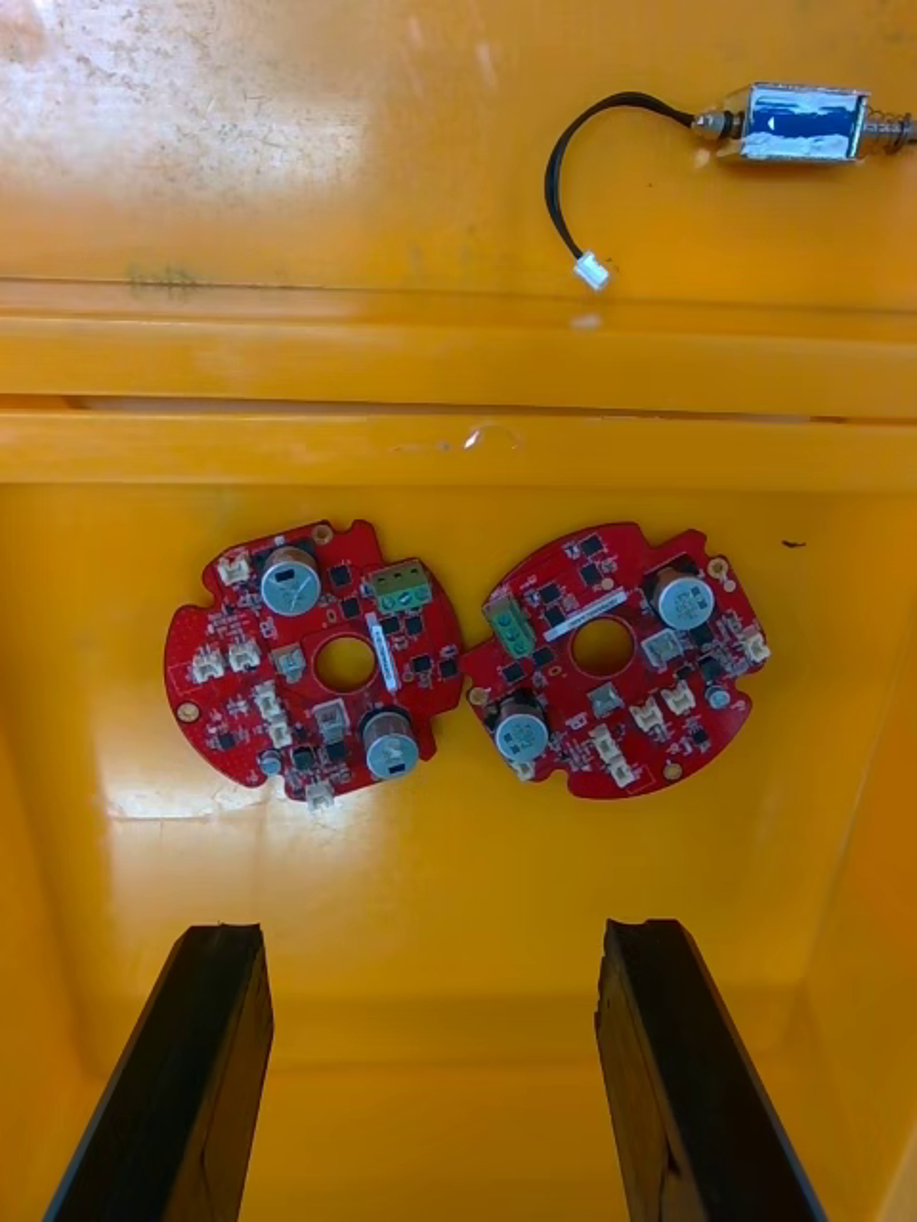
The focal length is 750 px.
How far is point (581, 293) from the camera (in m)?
0.20
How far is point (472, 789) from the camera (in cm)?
26.6
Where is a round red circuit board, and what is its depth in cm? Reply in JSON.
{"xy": [688, 625], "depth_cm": 21.6}
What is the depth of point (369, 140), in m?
0.19
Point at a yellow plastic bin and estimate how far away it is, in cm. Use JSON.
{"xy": [434, 982], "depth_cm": 30.4}
